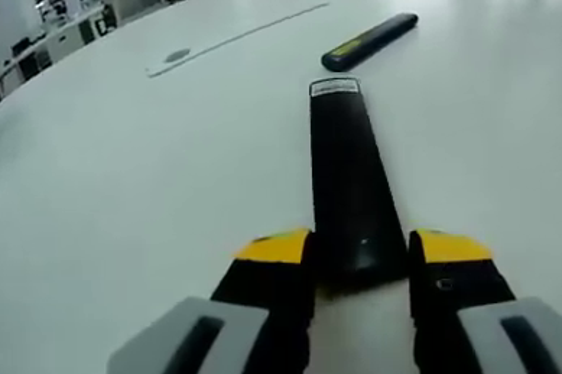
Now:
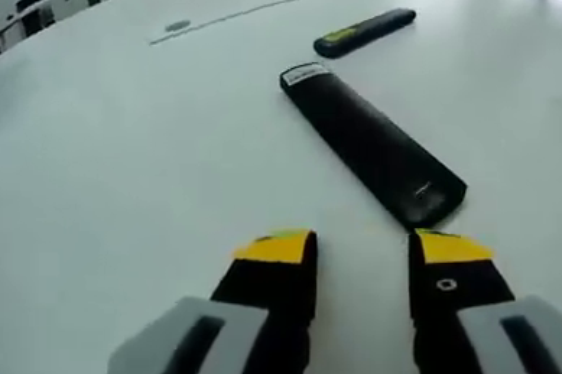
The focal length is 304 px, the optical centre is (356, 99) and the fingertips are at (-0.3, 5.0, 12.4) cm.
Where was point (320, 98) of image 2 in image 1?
[325, 112]
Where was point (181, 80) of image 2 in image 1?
[185, 110]
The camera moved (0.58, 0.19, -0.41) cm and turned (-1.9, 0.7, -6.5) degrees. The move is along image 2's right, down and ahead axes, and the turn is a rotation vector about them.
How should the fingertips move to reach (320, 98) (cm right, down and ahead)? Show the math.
In image 1: (325, 112)
Lens distortion: small
Corrected for the turn = (325, 112) rotated by (1.9, -0.7, 6.5) degrees = (321, 98)
Parallax in x = 321 - 320 = 1 px, too small to triangulate
Depth by eye ≈ 18.9 cm
Right of the camera = (x - centre x) · depth / focal length = (320 - 356) · 18.9 / 304 = -2.2 cm
Down from the camera = (y - centre y) · depth / focal length = (98 - 99) · 18.9 / 304 = -0.1 cm
From the fingertips = (right, down, depth) - fingertips = (-2.2, -0.1, 18.9) - (-0.3, 5.0, 12.4) = (-1.9, -5.1, 6.5) cm
Would closing now pinch that exact spot? no
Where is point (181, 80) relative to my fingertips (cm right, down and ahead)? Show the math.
In image 1: (185, 110)
Lens distortion: too large to triangulate
Depth by eye ≈ 23.7 cm
Right of the camera ≈ -15.6 cm
Down from the camera ≈ -1.7 cm
From the fingertips = (right, down, depth) - fingertips = (-15.6, -1.7, 23.7) - (-0.3, 5.0, 12.4) = (-15.3, -6.7, 11.3) cm
Would closing now pinch that exact spot? no
